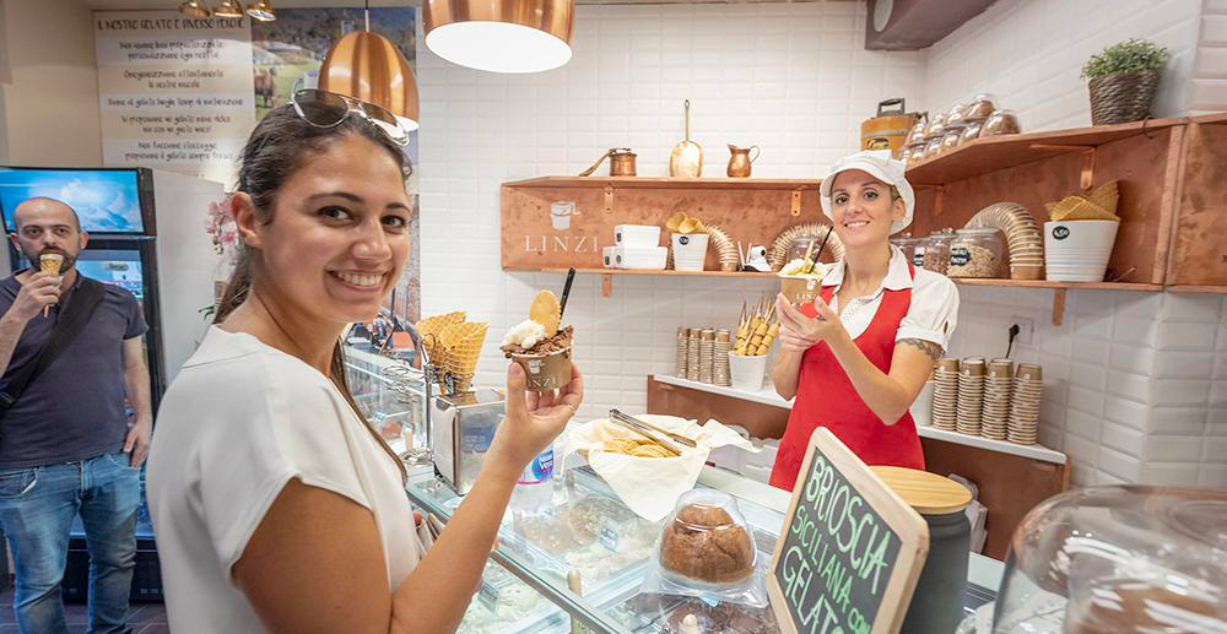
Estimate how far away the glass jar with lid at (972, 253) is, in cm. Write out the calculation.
Endpoints: (948, 253), (1004, 253)
Real size ≈ 26.7 cm
Size in the image = 1004 - 948 = 56 px
Focal length ≈ 560 px
Distance = focal length * real size / size in the image = 560 * 26.7 / 56 = 267.0 cm
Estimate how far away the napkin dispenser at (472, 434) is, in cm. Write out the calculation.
Endpoints: (467, 392), (467, 491)
Real size ≈ 31.2 cm
Size in the image = 491 - 392 = 99 px
Distance = focal length * real size / size in the image = 560 * 31.2 / 99 = 176.5 cm
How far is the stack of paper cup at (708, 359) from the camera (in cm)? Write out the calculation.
Endpoints: (708, 329), (705, 383)
Real size ≈ 39.3 cm
Size in the image = sqrt((708 - 705)^2 + (383 - 329)^2) = 54 px
Distance = focal length * real size / size in the image = 560 * 39.3 / 54 = 407.6 cm
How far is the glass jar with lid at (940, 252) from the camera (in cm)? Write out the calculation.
Endpoints: (944, 228), (935, 272)
Real size ≈ 23.1 cm
Size in the image = sqrt((944 - 935)^2 + (272 - 228)^2) = 45 px
Distance = focal length * real size / size in the image = 560 * 23.1 / 45 = 287.5 cm
